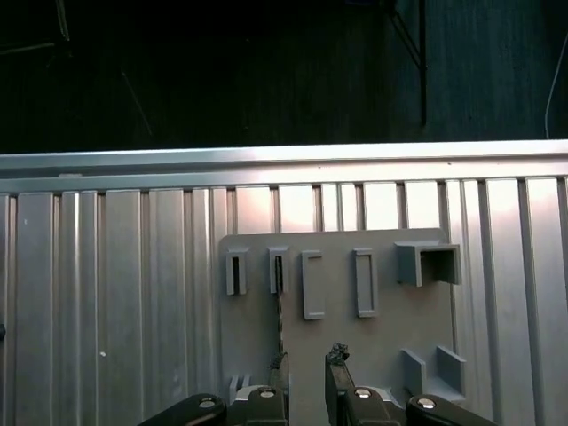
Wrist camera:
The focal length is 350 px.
From the viewpoint of this photo, point x=482, y=335 is 13 inches away.
Looking through the camera, point x=530, y=48 is about 49 inches away.
The estimated depth of point x=352, y=232 from the camera is 13 inches.
In the comparison between point x=480, y=237 and point x=103, y=31, the closer to the camera is point x=480, y=237.
Measured from the camera, point x=262, y=104 is 46 inches away.
Point x=262, y=104 and point x=530, y=48 are 38 inches apart.
